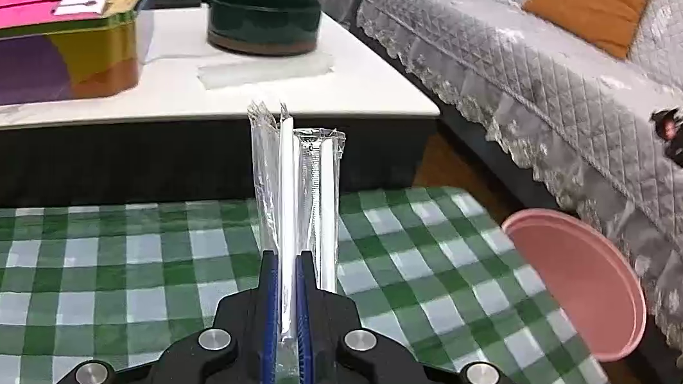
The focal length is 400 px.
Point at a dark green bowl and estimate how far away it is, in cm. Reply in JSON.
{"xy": [257, 22], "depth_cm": 42.0}
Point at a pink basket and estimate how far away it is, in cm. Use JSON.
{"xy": [585, 273], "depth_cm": 45.0}
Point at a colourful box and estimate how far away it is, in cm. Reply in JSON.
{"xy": [58, 42], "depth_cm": 28.2}
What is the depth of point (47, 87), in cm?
30.1
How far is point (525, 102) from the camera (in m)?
0.816
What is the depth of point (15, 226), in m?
0.306
